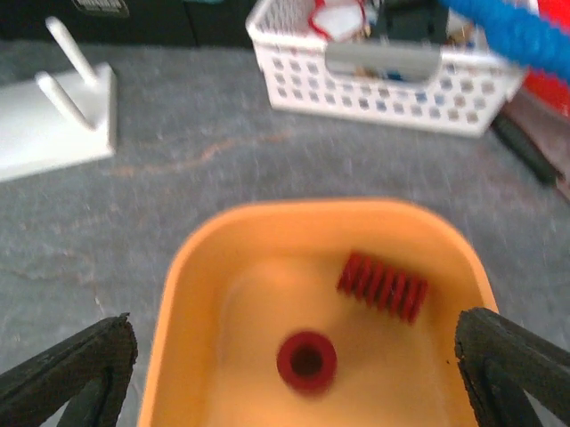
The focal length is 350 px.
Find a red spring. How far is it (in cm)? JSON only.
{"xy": [386, 288], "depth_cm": 20.7}
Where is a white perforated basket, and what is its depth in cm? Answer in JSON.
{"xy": [469, 84], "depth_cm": 24.5}
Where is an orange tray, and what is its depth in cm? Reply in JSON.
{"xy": [252, 279], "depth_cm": 23.8}
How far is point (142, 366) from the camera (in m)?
0.221
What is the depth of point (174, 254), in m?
0.259
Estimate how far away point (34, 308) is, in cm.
24.6
